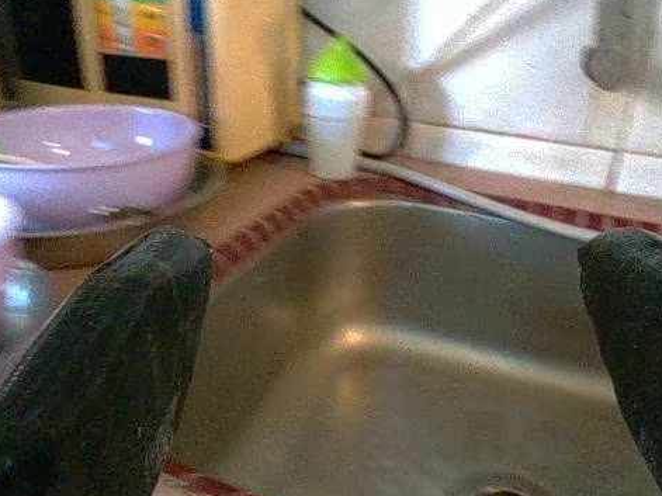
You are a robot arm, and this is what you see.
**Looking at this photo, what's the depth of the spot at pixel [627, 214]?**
0.439 meters.

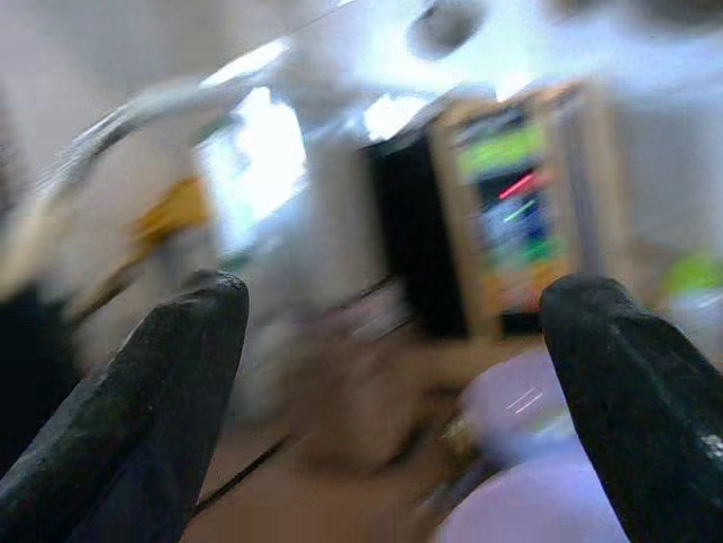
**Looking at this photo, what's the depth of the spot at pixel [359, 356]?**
0.369 meters.

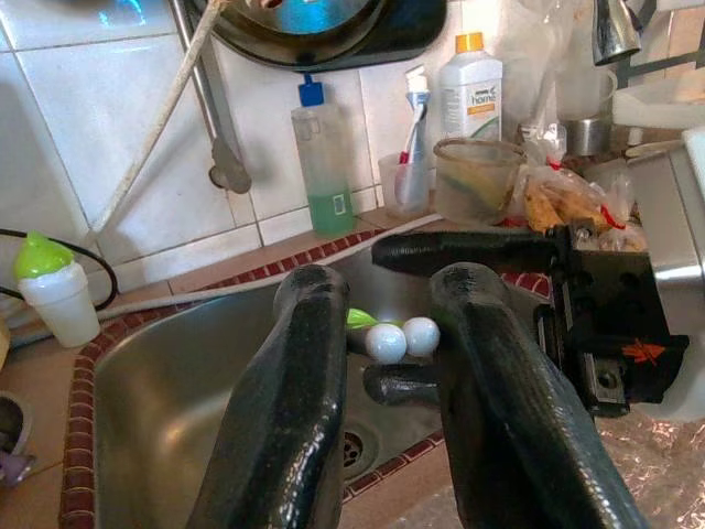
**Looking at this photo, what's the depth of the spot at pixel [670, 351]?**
0.155 meters.

